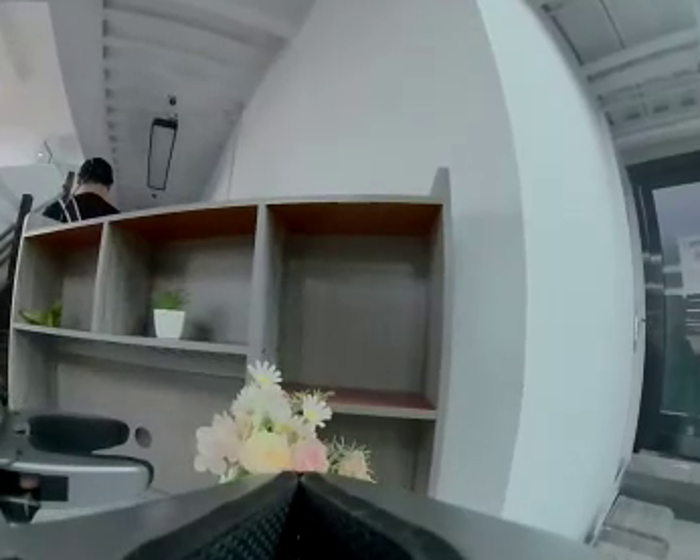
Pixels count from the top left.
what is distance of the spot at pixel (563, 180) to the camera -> approx. 52.9 cm
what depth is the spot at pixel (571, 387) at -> approx. 48.0 cm
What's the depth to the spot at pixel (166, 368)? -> approx. 51.7 cm
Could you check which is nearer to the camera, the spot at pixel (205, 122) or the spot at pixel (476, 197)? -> the spot at pixel (476, 197)
